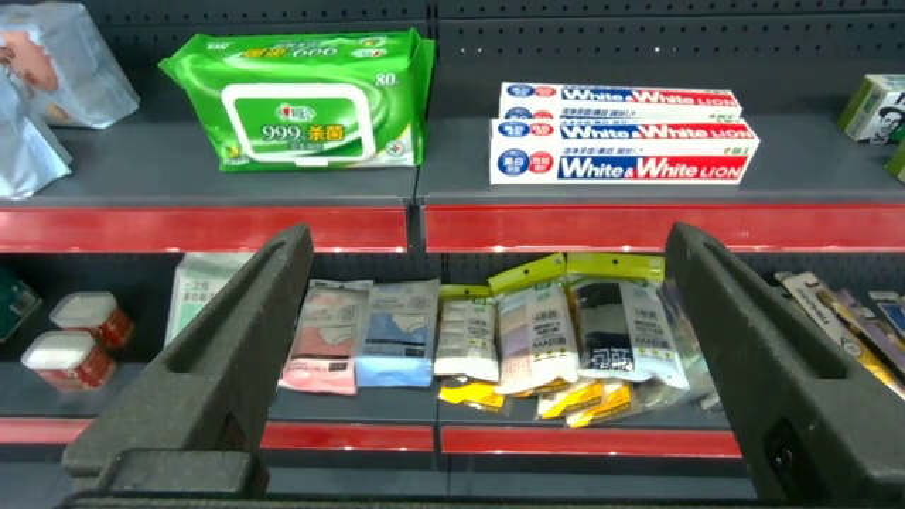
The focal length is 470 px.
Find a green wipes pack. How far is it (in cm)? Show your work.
Pixel: (304, 99)
Edges: (191, 103), (425, 97)
Apparent span = √((425 − 191)² + (103 − 97)²) = 234 px
True span ≈ 18.6 cm
Distance = focal length × true span ÷ apparent span = 470 × 18.6 ÷ 234 = 37.4 cm
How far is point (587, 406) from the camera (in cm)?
65.8
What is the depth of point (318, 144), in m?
0.390
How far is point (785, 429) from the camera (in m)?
0.079
